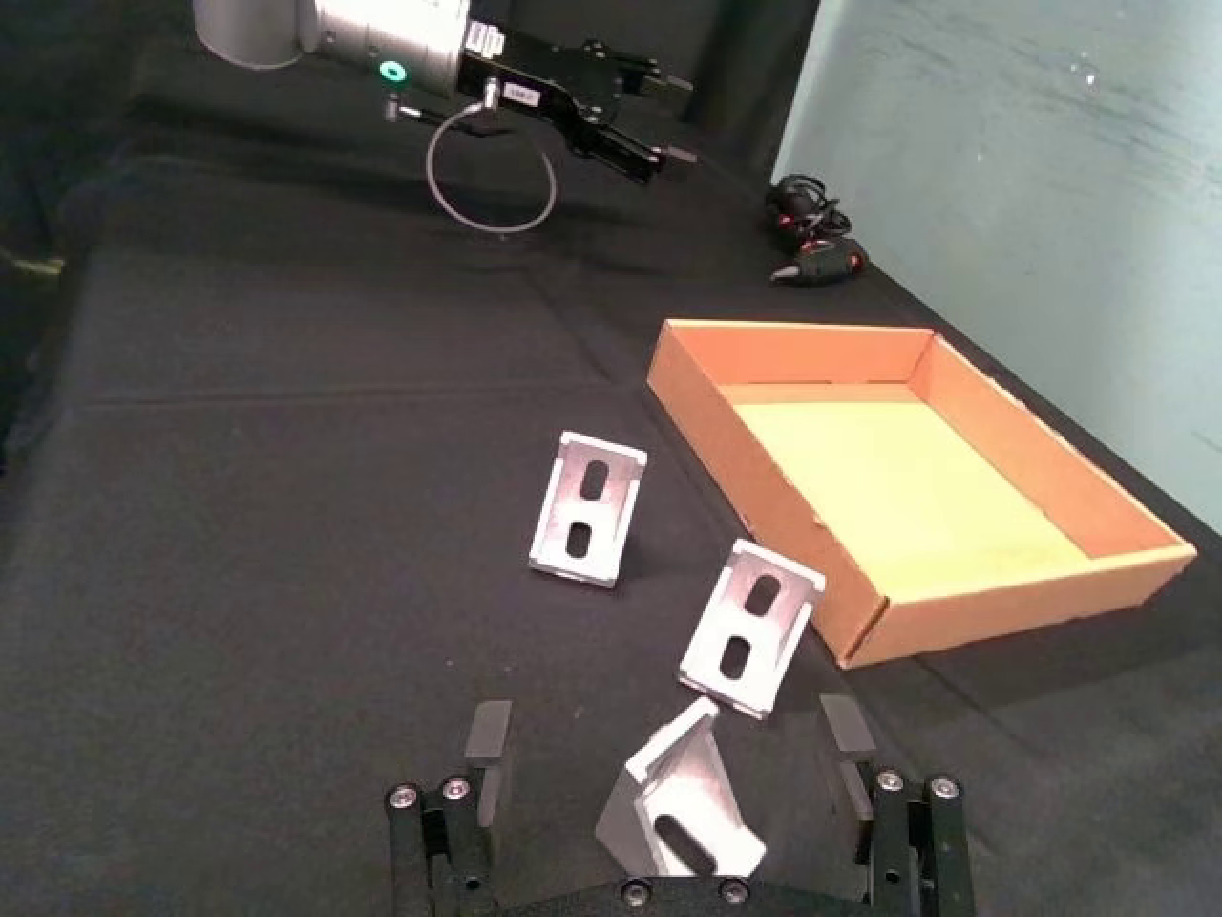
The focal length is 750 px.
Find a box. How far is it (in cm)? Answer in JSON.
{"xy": [900, 478], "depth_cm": 41.8}
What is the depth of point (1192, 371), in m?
0.707
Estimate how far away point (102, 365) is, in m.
0.327
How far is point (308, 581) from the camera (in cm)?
26.6
